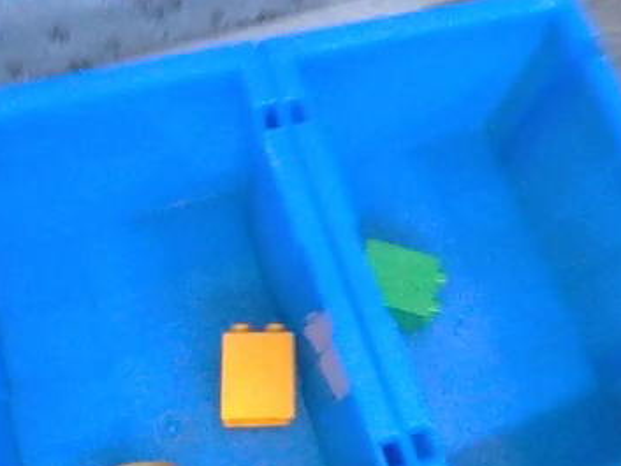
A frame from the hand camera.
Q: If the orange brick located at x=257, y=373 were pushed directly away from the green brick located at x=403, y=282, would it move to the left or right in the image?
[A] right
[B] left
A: B
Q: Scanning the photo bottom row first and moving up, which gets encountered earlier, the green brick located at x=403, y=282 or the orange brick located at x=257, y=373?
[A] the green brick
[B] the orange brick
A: B
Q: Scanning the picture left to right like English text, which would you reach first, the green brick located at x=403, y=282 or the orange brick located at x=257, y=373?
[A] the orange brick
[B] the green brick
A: A
